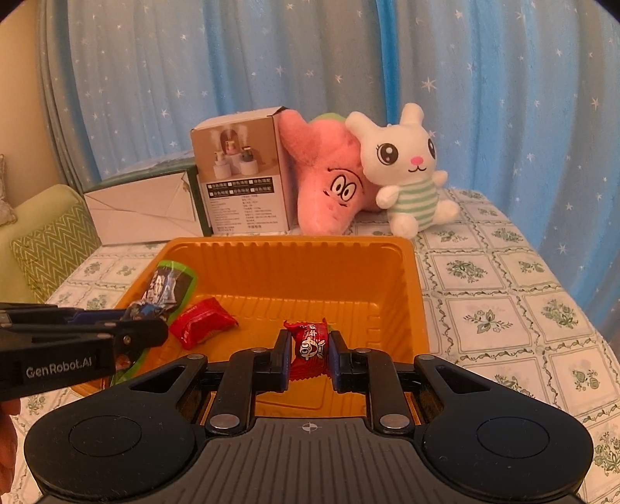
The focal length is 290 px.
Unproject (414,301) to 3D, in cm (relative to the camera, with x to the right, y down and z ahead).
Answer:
(7.9, 2.5, 20.7)

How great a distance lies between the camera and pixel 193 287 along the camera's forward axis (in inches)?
7.97

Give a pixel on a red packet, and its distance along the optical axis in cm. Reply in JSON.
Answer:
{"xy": [204, 320], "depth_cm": 26.8}

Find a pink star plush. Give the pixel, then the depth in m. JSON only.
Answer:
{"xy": [329, 178], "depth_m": 0.405}

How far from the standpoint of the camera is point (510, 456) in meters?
0.037

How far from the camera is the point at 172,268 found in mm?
195

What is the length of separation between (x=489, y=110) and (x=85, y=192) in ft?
2.771

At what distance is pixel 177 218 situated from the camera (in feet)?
1.461

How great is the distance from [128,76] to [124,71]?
0.108 ft

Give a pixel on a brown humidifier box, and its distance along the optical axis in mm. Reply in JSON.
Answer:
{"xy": [245, 170], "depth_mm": 407}

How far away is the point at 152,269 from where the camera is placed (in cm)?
28.1

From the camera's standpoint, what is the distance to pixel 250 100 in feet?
2.109

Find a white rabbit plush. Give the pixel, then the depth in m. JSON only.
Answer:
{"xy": [407, 167], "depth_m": 0.351}

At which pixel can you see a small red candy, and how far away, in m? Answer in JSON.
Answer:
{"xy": [310, 343], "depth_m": 0.131}

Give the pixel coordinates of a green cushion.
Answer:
(50, 240)

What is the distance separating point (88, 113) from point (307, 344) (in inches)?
53.32

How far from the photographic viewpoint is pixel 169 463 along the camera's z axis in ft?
0.132

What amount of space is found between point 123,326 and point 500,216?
0.548 metres

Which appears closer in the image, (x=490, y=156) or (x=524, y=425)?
(x=524, y=425)

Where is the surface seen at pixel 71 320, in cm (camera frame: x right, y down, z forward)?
(-15.5, 3.4, 14.1)

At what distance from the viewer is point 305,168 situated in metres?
0.419

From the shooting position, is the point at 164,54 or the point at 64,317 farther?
the point at 164,54

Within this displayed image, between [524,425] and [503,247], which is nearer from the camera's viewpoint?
[524,425]
